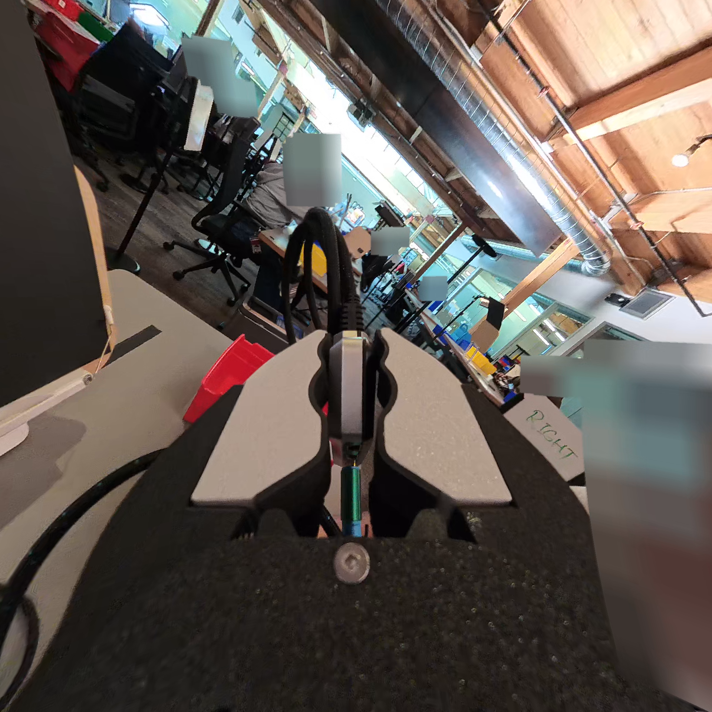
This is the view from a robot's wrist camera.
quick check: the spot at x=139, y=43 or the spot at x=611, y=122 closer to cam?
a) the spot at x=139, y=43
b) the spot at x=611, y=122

a

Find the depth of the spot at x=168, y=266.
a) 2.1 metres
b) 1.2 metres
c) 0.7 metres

a

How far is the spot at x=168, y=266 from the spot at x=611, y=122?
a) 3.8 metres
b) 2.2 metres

a

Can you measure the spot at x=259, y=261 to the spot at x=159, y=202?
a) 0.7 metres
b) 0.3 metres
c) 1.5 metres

c

